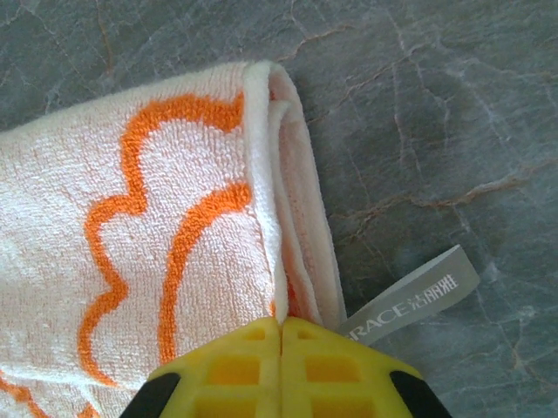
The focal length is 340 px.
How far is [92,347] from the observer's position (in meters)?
0.12

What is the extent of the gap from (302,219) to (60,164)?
0.08 meters

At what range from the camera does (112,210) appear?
0.364ft

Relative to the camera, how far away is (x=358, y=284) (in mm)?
108

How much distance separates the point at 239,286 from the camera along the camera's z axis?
0.336ft

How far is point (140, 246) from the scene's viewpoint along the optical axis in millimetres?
112

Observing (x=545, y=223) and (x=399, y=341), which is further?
(x=399, y=341)

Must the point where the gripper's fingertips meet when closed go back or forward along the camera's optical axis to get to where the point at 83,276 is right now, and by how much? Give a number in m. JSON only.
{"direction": "forward", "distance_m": 0.030}

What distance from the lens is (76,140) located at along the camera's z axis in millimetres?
107

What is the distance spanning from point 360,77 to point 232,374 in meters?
0.08

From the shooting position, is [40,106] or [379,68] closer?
[379,68]

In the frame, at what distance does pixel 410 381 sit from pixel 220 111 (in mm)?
75

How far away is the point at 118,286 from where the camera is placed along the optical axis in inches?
4.69

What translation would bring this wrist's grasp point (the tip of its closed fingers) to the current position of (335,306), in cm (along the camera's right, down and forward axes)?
(1.5, -0.6, 0.8)

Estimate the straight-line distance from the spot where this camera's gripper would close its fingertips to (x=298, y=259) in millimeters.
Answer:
21

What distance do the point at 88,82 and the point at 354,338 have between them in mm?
125

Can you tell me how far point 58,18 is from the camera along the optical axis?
11.9 centimetres

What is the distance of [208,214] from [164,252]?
0.02 meters

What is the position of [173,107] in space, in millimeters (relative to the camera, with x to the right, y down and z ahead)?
(-31, -28, 95)

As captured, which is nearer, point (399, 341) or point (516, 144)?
point (516, 144)

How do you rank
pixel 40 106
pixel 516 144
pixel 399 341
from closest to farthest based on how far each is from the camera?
1. pixel 516 144
2. pixel 399 341
3. pixel 40 106

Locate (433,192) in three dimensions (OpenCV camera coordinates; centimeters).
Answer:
(4.2, -0.4, 9.5)

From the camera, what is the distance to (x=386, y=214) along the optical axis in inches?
3.94

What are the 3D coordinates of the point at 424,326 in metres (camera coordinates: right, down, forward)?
(0.044, 0.037, 0.104)

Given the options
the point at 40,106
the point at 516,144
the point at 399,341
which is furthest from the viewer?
the point at 40,106

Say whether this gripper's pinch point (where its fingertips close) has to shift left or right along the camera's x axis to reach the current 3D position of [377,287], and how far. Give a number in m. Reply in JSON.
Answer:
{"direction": "right", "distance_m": 0.029}

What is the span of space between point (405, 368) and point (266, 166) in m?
0.05
